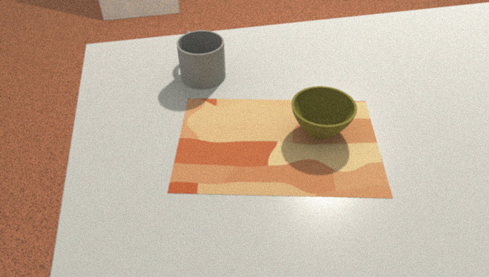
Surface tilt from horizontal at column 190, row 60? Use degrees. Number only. 90
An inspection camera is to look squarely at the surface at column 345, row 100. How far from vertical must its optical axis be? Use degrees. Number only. 73
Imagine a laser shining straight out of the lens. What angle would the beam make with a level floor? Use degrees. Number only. 43
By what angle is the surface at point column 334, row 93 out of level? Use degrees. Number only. 74
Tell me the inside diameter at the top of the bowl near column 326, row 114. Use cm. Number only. 9.5
